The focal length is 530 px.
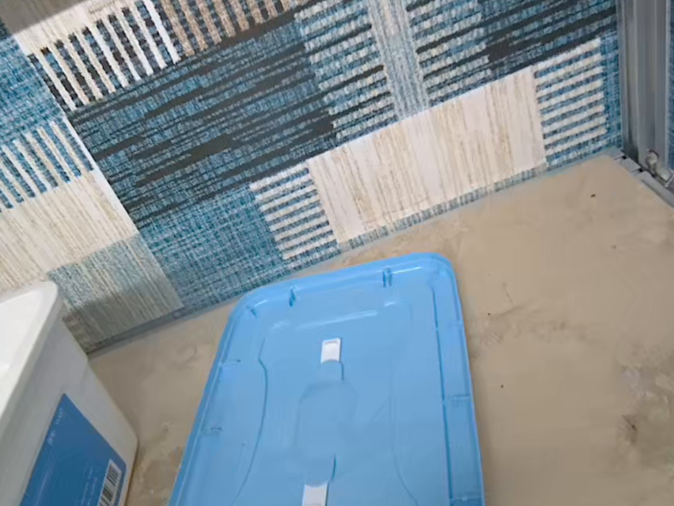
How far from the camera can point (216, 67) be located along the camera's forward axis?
20.96 inches

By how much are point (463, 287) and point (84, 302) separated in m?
0.46

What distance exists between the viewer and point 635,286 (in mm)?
457

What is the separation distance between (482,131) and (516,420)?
1.034ft

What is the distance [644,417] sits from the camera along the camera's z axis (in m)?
0.38

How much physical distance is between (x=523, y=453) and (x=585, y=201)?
273 mm

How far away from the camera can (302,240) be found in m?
0.65

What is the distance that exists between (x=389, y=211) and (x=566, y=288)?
22.6cm

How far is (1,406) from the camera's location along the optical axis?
1.081 feet

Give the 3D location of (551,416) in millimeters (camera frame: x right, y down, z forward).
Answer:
(153, 110, 396)

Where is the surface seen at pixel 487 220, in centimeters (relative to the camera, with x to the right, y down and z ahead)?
(15.7, -3.2, 58.1)

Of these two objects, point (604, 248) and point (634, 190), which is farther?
point (634, 190)

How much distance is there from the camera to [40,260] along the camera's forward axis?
0.61 metres

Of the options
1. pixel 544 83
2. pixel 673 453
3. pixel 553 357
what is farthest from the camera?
pixel 544 83

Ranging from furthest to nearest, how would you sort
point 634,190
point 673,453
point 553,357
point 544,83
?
point 544,83, point 634,190, point 553,357, point 673,453

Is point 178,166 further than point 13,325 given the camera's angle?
Yes

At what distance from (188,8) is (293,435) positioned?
0.38 metres

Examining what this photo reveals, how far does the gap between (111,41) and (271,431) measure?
14.76 inches

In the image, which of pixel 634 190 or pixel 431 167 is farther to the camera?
pixel 431 167

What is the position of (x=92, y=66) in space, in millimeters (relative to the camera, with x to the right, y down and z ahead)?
(-243, -172, 515)

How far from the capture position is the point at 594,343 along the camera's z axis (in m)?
0.43

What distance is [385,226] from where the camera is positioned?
0.65 meters

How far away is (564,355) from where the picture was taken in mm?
430
